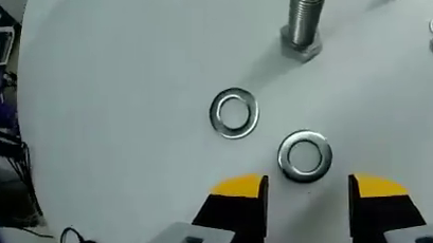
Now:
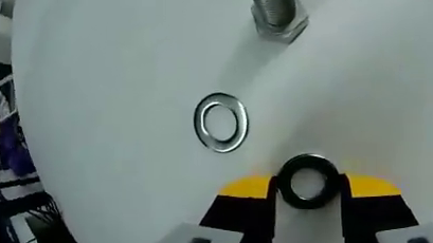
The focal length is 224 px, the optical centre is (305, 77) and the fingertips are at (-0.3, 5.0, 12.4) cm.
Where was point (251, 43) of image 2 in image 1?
[273, 55]
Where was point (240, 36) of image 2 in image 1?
[265, 47]
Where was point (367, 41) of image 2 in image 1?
[365, 72]
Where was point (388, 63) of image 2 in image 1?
[378, 92]
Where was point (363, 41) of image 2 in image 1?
[361, 71]
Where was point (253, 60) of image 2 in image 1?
[272, 68]
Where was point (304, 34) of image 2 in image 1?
[317, 57]
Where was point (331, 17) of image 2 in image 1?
[340, 48]
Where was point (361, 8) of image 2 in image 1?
[363, 47]
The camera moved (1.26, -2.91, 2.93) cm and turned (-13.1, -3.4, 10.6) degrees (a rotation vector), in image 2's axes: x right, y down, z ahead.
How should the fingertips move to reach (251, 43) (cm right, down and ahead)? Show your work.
Match in image 1: (273, 55)
Lens distortion: small
Without the rotation = (273, 55) rotated by (13.1, 3.4, -10.6) degrees = (277, 7)
Shift in y = 7 − 43 = -36 px
Pixels from centre = 7 − 77 = -70 px
Depth = (focal length × move down − pixels from centre × move ahead) / shift = (224 × (-2.91) − (-70) × 2.93) / (-36) = (-651.84 − (-205.1)) / (-36) = -446.74 / (-36) = 12.4 cm
Right of the camera = (x − centre x) × depth / focal length = (251 − 305) × 12.4 / 224 = -3.0 cm
Down from the camera = (y − centre y) × depth / focal length = (43 − 77) × 12.4 / 224 = -1.9 cm
Offset = (right, down, depth) − fingertips = (-3.0, -1.9, 12.4) − (-0.3, 5.0, 12.4) = (-2.7, -6.9, 0.0) cm
Between the fingers? no
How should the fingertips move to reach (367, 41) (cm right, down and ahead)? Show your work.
Match in image 1: (365, 72)
Lens distortion: small
Without the rotation = (365, 72) rotated by (13.1, 3.4, -10.6) degrees = (375, 6)
Shift in y = 6 − 41 = -35 px
Pixels from centre = 6 − 77 = -71 px
Depth = (focal length × move down − pixels from centre × move ahead) / shift = (224 × (-2.91) − (-71) × 2.93) / (-35) = (-651.84 − (-208.03)) / (-35) = -443.81 / (-35) = 12.7 cm
Right of the camera ≈ 3.7 cm
Down from the camera ≈ -2.1 cm
Offset = (right, down, depth) − fingertips = (3.7, -2.1, 12.7) − (-0.3, 5.0, 12.4) = (4.0, -7.1, 0.3) cm
Between the fingers? no
